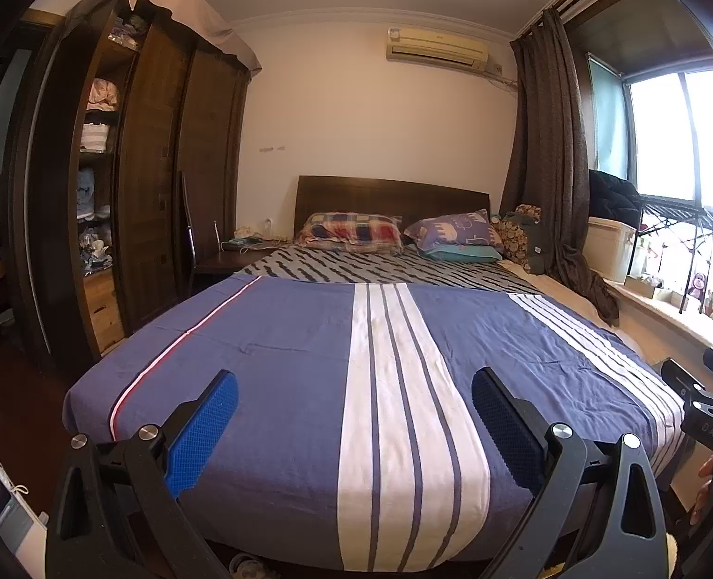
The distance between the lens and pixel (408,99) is 1.869 m.
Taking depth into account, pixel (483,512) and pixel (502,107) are 2.579 m apart.
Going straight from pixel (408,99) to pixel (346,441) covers 2.310 m.
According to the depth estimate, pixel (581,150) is 1.113 m from the camera.
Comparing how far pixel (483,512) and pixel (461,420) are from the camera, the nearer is pixel (483,512).
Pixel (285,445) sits 0.344 m from the camera.
